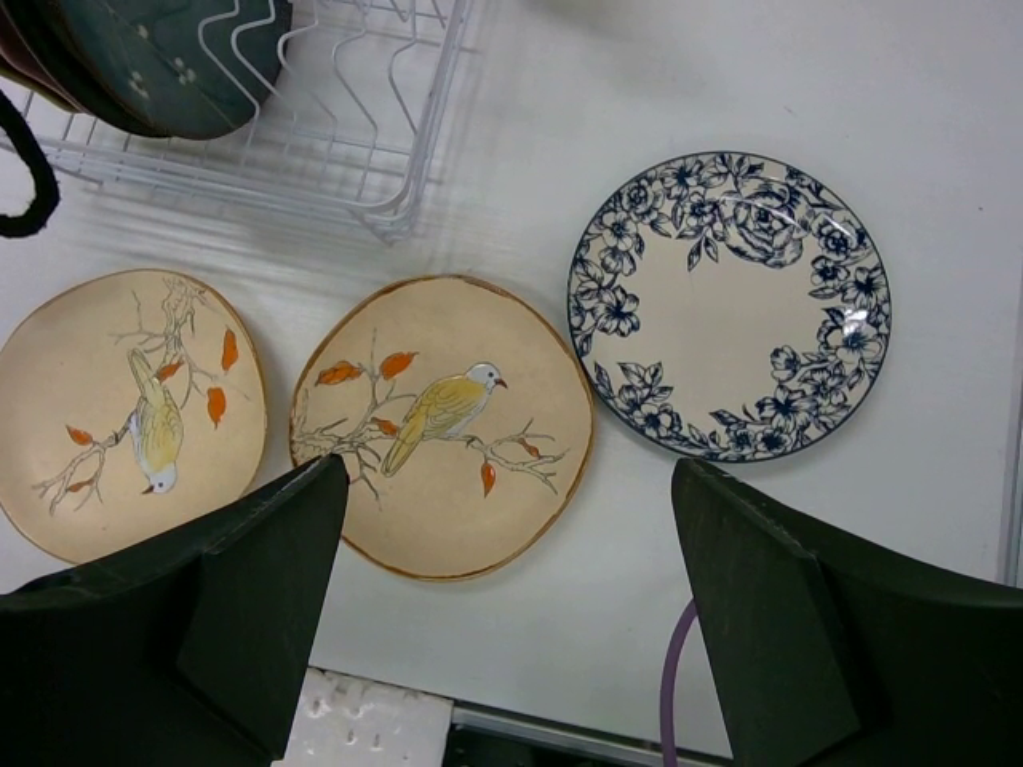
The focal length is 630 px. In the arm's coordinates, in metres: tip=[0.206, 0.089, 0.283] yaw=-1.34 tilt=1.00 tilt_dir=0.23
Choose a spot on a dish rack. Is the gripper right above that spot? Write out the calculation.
Dish rack: at (336, 151)
Going straight down, the gripper lands at: (514, 470)
Gap right in the image ≈ -0.134 m
Gap up in the image ≈ 0.238 m
Image right, in the arm's axes = (cos(yaw), sin(yaw)) = (cos(-1.34), sin(-1.34)) = (0.229, -0.973)
Image up, in the arm's axes = (-sin(yaw), cos(yaw)) = (0.973, 0.229)
Move = gap right * image right + gap up * image up = -0.134 * (0.229, -0.973) + 0.238 * (0.973, 0.229) = (0.201, 0.185) m
Goal = tip + move = (0.206, 0.089) + (0.201, 0.185) = (0.407, 0.274) m
Length of the move = sqrt(0.201^2 + 0.185^2) = 0.273 m
Lined up (within 0.02 m)? 0.273 >= 0.02, so no
